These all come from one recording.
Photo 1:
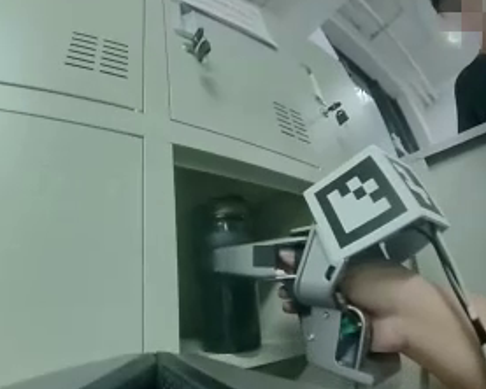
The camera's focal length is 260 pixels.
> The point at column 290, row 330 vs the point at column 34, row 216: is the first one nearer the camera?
nope
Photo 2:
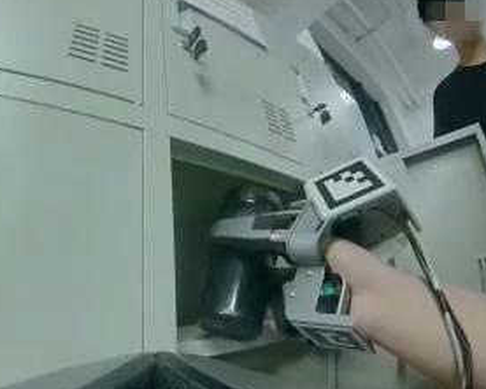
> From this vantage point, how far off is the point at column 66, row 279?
153 millimetres
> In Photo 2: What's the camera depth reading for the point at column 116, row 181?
212 millimetres
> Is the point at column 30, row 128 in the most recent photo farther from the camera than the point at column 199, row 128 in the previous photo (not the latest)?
nope
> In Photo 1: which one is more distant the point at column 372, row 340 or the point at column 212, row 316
the point at column 212, row 316
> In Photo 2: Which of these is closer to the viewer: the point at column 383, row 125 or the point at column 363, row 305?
the point at column 363, row 305
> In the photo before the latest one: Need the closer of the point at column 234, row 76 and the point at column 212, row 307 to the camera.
the point at column 212, row 307
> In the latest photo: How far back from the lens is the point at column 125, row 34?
291 millimetres
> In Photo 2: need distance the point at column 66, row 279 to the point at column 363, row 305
237 millimetres
